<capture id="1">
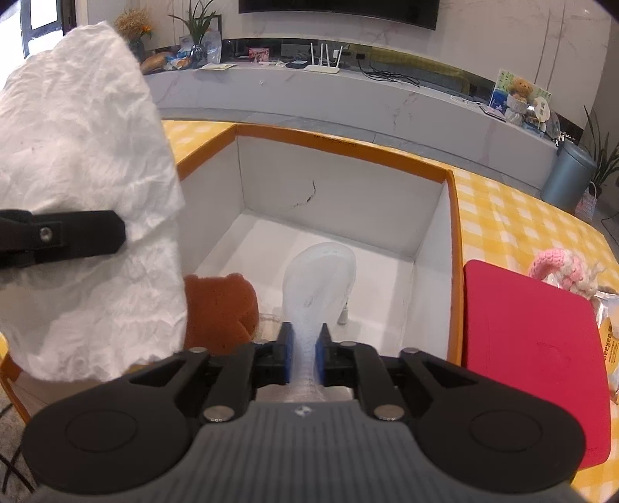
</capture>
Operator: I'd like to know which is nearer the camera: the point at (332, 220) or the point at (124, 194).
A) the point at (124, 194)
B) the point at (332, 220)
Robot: A
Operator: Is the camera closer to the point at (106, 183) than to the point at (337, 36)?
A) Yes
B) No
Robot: A
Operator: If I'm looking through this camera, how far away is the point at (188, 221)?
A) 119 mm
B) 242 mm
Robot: B
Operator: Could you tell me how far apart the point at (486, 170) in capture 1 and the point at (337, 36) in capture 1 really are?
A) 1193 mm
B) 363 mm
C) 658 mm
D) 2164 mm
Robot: A
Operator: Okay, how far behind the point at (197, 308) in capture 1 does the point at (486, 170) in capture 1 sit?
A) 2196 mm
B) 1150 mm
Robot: B
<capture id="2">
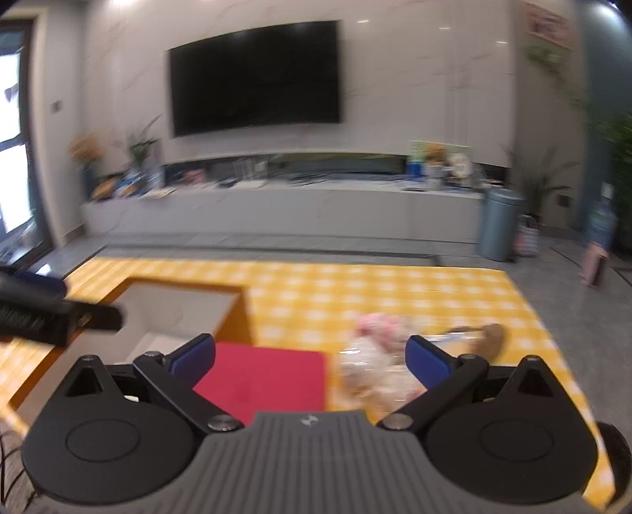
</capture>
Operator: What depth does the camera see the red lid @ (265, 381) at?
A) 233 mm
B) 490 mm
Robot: A
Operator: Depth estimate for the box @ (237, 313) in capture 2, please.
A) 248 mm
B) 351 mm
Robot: B
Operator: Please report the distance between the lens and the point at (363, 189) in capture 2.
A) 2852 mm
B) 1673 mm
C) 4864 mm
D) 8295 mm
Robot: B
